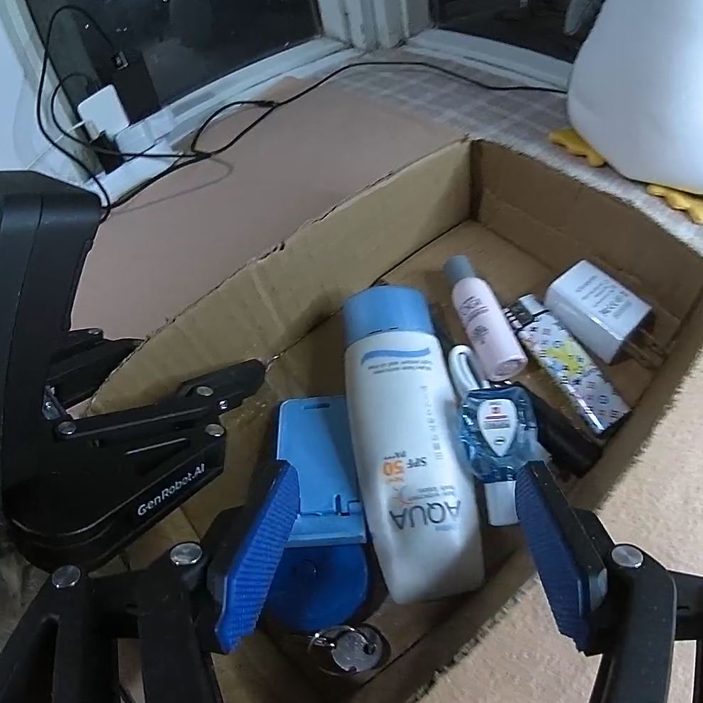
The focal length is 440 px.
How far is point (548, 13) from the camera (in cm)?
36.9
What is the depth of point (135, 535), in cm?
10.6
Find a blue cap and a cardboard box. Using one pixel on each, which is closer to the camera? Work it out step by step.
Blue cap: at (381, 309), depth: about 20.6 cm
Cardboard box: at (480, 200), depth: about 26.4 cm
Compare the depths: 20.6 < 26.4
Closer to the camera: blue cap
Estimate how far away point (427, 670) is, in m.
0.11
